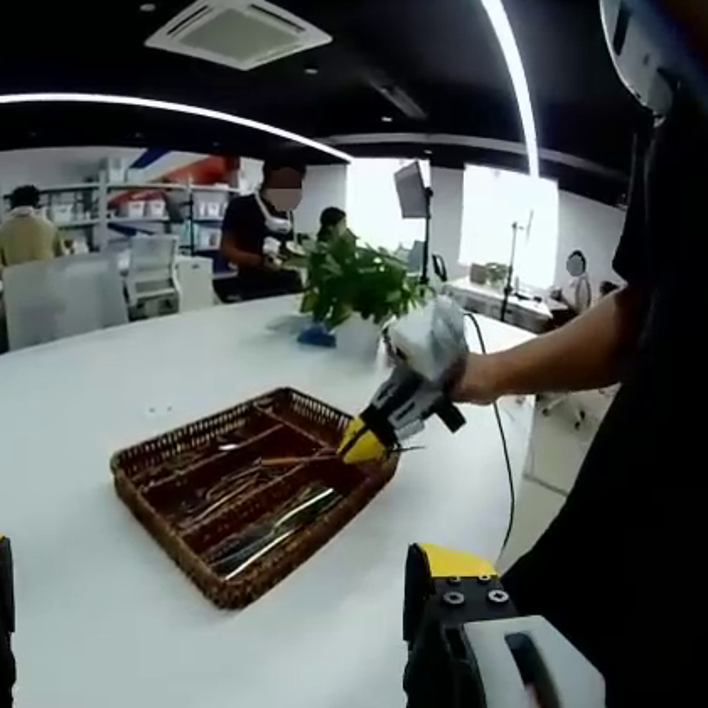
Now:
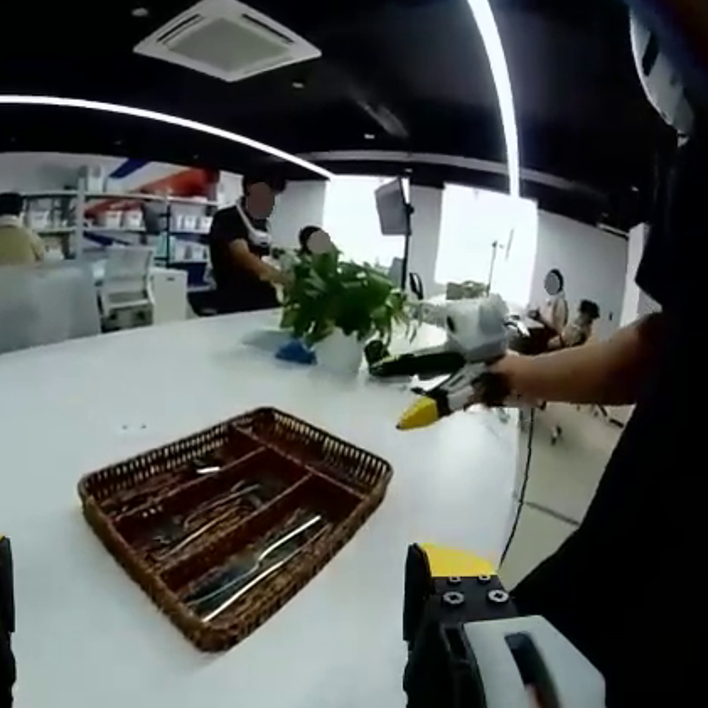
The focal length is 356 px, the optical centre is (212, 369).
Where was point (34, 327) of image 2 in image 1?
[62, 319]
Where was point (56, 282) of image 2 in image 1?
[81, 274]
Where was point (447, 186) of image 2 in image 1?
[468, 167]
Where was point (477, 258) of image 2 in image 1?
[500, 240]
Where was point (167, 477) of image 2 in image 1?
[192, 454]
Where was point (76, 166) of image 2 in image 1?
[96, 158]
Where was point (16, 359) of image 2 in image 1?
[46, 350]
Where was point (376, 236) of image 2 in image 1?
[397, 220]
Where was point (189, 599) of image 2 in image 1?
[209, 562]
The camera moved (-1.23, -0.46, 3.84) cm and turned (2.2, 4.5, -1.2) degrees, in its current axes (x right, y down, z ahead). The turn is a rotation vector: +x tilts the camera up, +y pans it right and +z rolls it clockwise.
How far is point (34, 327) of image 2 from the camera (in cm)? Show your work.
Same point in image 1: (62, 319)
Lens distortion: too large to triangulate
Depth by eye: about 112.8 cm
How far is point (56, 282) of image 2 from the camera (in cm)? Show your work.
Same point in image 1: (81, 274)
Lens distortion: too large to triangulate
Depth by eye: about 116.2 cm
